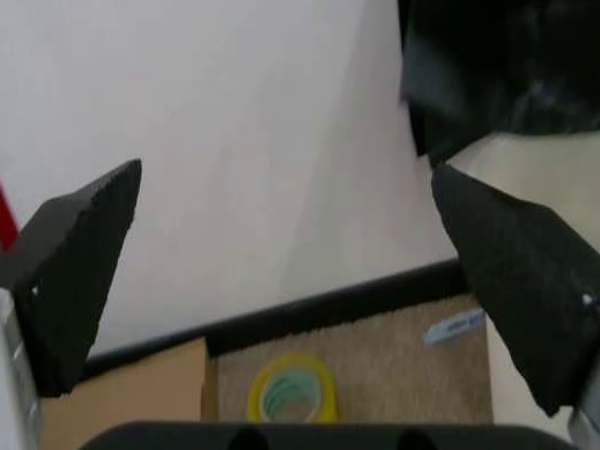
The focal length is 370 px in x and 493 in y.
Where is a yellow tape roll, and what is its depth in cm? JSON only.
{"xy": [296, 375], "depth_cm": 54.9}
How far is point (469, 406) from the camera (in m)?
0.49
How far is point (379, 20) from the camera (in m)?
0.50
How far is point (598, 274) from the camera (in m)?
0.07
